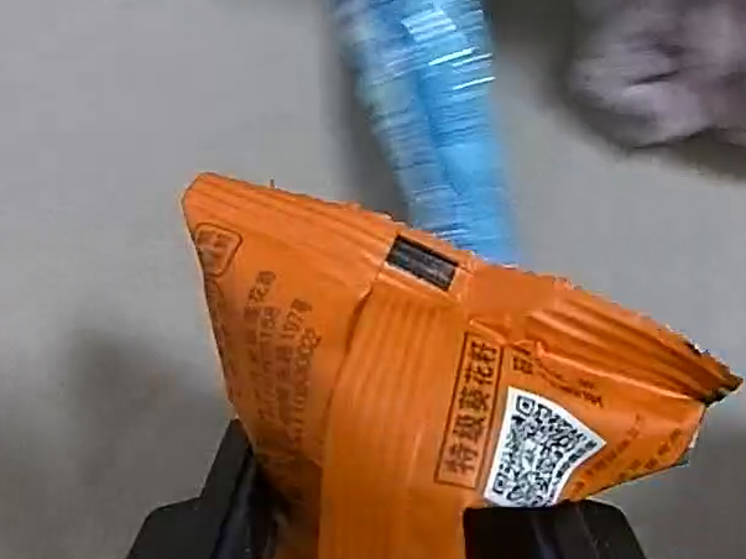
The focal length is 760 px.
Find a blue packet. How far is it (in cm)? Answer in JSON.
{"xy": [431, 90], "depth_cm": 21.3}
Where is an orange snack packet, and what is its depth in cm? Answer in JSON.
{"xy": [437, 426], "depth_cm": 8.5}
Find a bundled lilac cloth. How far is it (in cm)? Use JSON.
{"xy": [725, 67], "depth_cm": 21.5}
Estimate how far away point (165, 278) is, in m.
0.209
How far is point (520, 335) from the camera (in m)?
0.091
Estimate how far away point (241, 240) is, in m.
0.096
